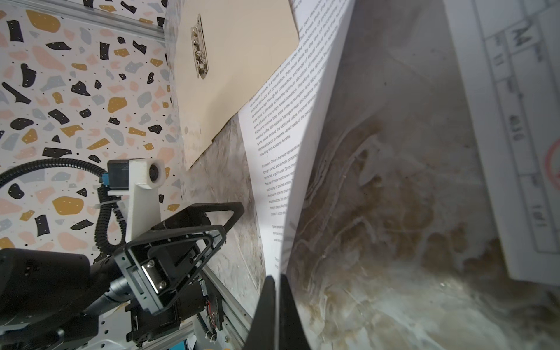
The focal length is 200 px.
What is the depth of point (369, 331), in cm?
12.8
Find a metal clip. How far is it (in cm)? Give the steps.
Position in the image: (197, 35)
Edges: (195, 24), (203, 78)
Size in pixels = √((203 − 195)² + (78 − 24)²) = 55 px
True size ≈ 9.6 cm
Depth = focal length × true size ÷ size in pixels = 200 × 9.6 ÷ 55 = 34.9 cm
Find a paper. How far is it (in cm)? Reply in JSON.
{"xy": [504, 33], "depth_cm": 7.2}
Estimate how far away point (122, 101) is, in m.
0.66
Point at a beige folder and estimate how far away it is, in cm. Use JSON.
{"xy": [249, 31], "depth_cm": 21.4}
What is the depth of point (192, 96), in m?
0.44
